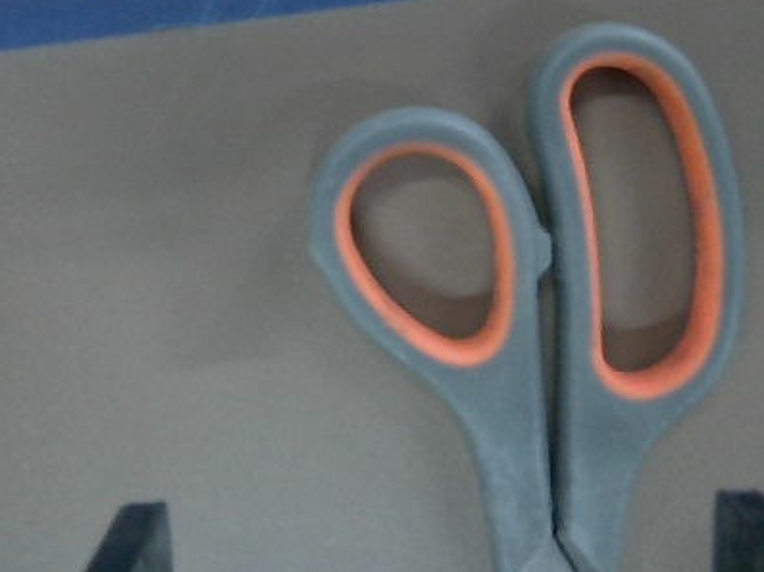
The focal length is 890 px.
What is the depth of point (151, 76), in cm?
16.6
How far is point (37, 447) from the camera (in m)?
0.176
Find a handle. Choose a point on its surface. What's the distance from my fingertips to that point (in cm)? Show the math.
Where the fingertips would meet: pixel (436, 519), depth: about 16.0 cm
Handle: pixel (616, 411), depth: about 16.8 cm
Forward = object depth - fingertip depth = 16.8 - 16.0 = 0.8 cm
Right of the fingertips: about 3.4 cm
Down from the fingertips: about -1.8 cm
Straight-line distance = sqrt(forward^2 + right^2 + down^2) = sqrt(0.8^2 + 3.4^2 + (-1.8)^2) = 3.9 cm
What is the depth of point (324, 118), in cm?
16.8
